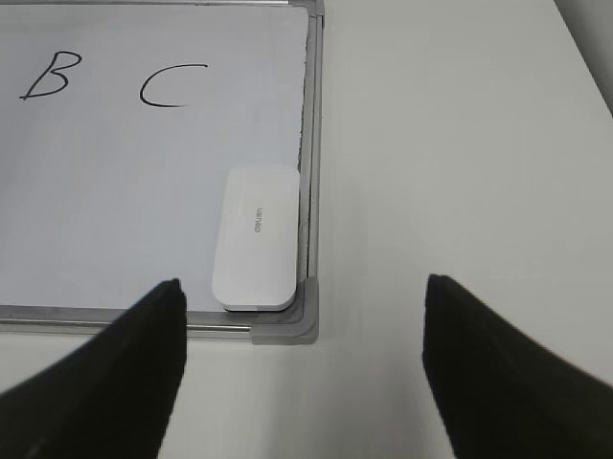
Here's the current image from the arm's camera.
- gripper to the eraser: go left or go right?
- Left
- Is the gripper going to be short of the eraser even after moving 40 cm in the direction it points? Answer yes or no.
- No
